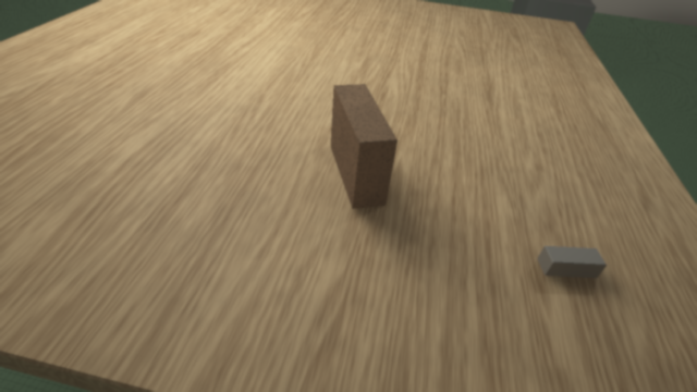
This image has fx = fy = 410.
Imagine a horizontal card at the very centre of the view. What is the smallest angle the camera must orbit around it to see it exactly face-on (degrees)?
49
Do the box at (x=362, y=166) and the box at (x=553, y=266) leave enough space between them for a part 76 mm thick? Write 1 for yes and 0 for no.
1
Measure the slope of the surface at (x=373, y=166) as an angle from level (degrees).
90
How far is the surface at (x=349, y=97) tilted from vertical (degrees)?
90
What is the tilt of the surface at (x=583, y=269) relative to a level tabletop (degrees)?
88
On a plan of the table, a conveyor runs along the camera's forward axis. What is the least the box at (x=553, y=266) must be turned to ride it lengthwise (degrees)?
86
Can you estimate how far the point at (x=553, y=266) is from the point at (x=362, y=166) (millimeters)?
204
